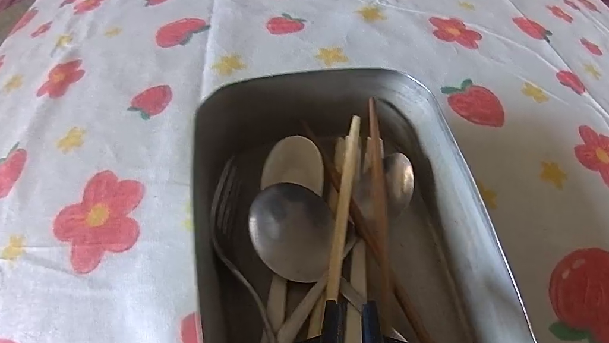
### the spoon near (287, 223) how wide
39 mm.

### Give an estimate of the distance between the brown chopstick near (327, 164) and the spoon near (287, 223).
46 mm.

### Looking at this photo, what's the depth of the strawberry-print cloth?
172 mm.

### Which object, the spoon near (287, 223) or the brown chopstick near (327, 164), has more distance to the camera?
The brown chopstick.

